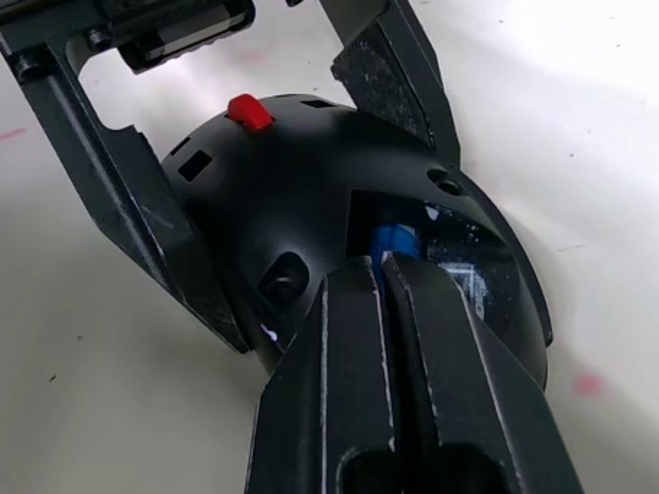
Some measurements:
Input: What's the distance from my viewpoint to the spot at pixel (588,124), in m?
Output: 0.151 m
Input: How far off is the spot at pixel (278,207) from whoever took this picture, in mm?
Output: 106 mm
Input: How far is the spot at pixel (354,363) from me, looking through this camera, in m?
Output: 0.063 m
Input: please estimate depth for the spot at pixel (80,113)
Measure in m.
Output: 0.100 m
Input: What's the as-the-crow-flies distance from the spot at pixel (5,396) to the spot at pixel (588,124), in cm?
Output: 15.4 cm
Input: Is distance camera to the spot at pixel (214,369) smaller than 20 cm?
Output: yes
